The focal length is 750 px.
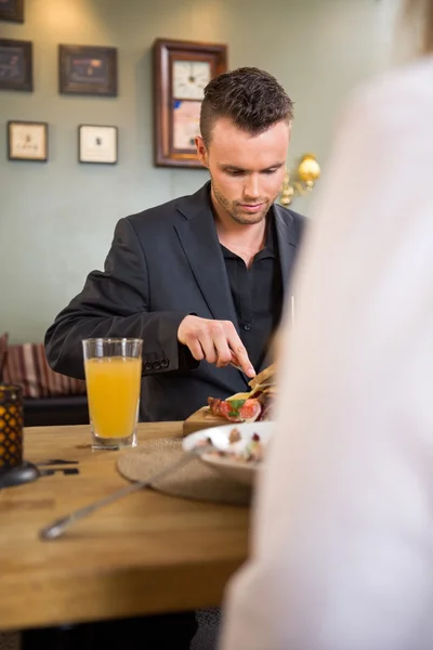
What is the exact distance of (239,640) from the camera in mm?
514

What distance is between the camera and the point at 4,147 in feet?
14.6

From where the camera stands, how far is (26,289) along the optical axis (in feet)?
15.0

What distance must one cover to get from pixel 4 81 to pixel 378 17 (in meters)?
2.48

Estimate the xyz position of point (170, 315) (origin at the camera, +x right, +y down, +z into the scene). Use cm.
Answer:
(-11, -2, 182)

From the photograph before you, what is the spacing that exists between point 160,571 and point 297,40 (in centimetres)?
467

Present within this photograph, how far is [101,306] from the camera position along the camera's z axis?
7.27ft

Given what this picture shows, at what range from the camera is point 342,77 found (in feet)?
16.4

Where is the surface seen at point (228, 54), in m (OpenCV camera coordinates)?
(0.08, -1.72, 4.77)

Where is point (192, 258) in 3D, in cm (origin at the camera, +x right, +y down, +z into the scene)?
(-8, -21, 234)

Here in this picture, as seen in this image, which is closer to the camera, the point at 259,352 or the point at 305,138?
the point at 259,352

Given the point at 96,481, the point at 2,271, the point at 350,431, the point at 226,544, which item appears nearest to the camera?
the point at 350,431

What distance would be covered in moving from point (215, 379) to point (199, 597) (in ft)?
4.58

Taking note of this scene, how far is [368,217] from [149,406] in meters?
1.79

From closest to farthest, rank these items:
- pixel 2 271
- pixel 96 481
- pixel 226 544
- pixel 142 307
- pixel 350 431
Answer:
1. pixel 350 431
2. pixel 226 544
3. pixel 96 481
4. pixel 142 307
5. pixel 2 271

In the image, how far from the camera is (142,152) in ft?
15.3

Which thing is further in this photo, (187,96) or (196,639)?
(187,96)

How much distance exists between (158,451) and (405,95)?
0.86 m

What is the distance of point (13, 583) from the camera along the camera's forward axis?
0.72 m

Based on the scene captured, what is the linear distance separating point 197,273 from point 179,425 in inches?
32.4

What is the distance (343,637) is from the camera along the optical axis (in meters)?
0.48

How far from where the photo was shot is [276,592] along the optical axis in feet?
1.61

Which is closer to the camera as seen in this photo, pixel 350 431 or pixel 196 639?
pixel 350 431
